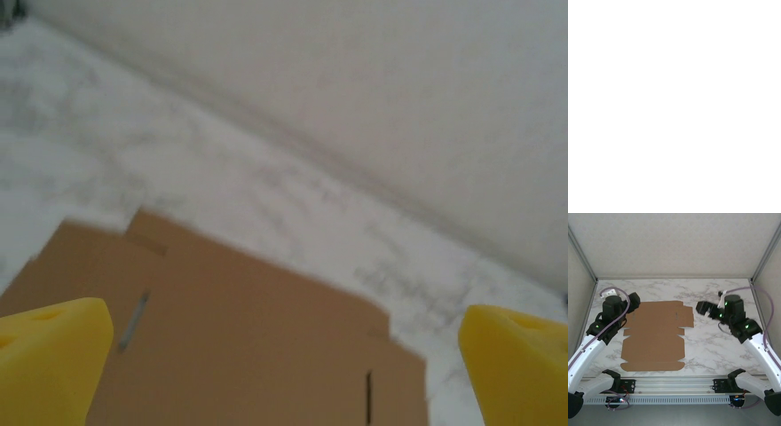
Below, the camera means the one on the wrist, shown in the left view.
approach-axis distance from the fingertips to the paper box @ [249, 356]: 181 millimetres
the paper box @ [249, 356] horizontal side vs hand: left
